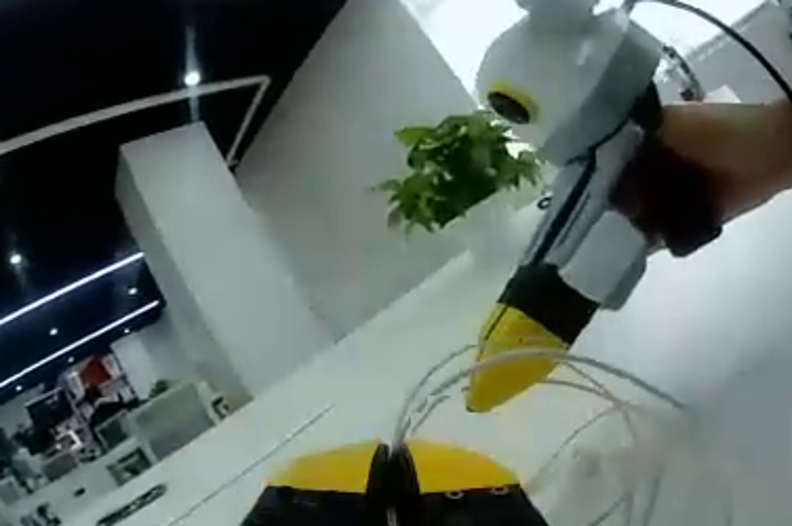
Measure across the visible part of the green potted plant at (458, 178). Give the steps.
Physical size ≈ 19.3 cm
Opposite edges: (434, 127), (472, 207)
Apparent size = √((472 - 434)² + (207 - 127)²) = 89 px
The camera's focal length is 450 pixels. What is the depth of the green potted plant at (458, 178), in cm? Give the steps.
Depth = focal length · physical size / apparent size = 450 · 19.3 / 89 = 97.6 cm
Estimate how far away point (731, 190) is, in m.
0.152
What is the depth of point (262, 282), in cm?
292.1
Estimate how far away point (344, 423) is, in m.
0.436
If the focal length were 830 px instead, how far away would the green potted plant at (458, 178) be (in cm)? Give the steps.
Depth = focal length · physical size / apparent size = 830 · 19.3 / 89 = 180.0 cm
